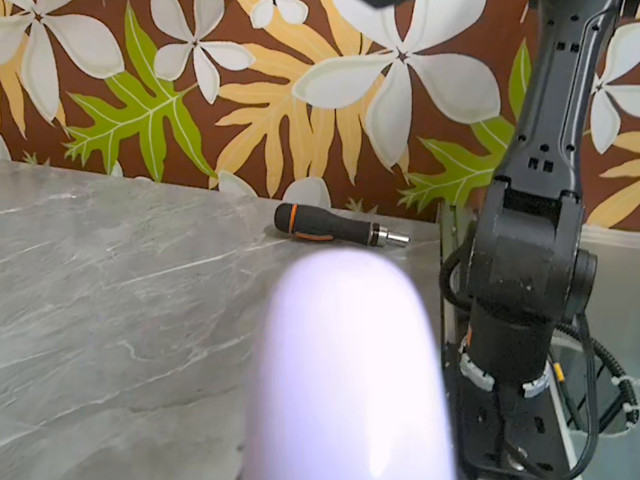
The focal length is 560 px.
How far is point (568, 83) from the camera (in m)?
0.415
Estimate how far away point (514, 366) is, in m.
0.416
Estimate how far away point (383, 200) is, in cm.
75.4
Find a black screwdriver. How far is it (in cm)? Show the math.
Location: (308, 223)
Endpoints: (273, 219), (394, 232)
Span in the image = sqrt((394 - 273)**2 + (232 - 219)**2) = 122 px
True span ~ 13.8 cm
Distance from the camera = focal length * true span / span in the image = 560 * 13.8 / 122 = 63.3 cm
